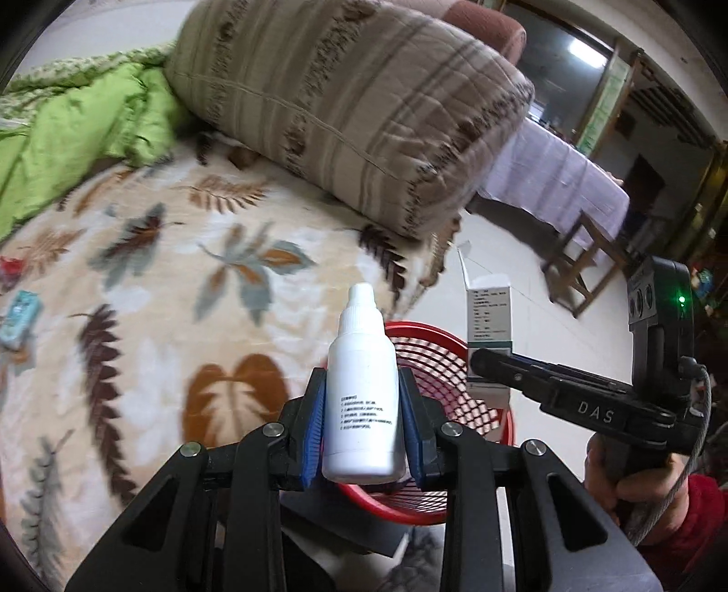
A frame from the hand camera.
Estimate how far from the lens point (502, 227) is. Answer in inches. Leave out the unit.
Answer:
67.0
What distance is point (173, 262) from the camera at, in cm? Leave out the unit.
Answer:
27.6
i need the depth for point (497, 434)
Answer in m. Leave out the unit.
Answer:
0.248
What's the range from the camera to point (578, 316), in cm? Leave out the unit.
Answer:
128.1
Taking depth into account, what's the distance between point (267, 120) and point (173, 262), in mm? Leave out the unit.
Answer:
321
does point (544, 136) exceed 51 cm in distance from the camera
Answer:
Yes
